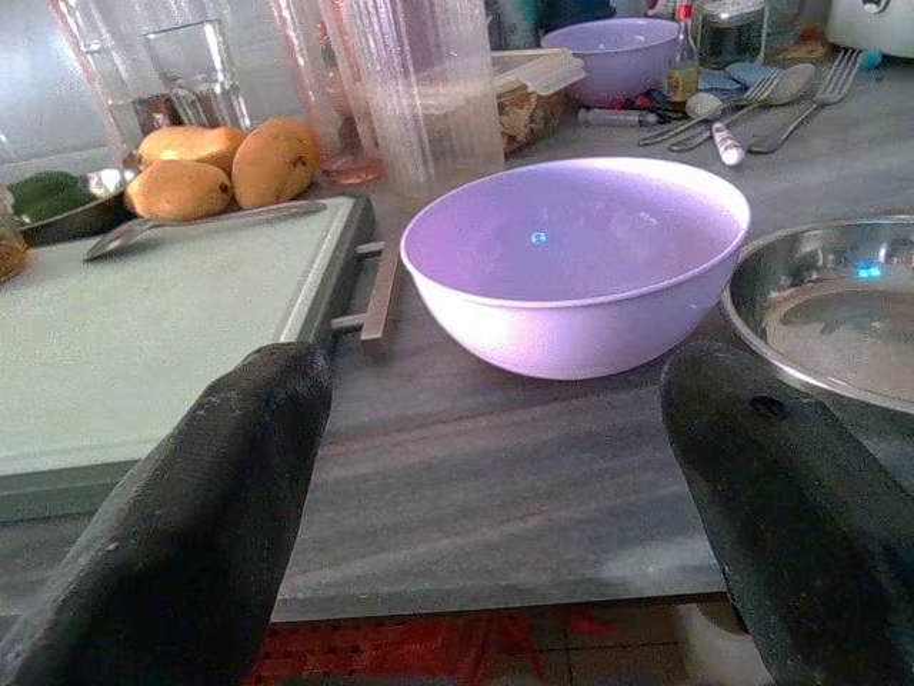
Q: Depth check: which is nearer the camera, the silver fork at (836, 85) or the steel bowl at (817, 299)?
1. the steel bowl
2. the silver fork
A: 1
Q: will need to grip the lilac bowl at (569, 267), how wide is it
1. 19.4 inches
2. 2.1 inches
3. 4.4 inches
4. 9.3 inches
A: 3
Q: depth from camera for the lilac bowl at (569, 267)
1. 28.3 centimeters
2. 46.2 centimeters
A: 1
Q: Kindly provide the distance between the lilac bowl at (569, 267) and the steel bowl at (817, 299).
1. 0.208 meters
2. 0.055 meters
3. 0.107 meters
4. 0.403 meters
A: 3
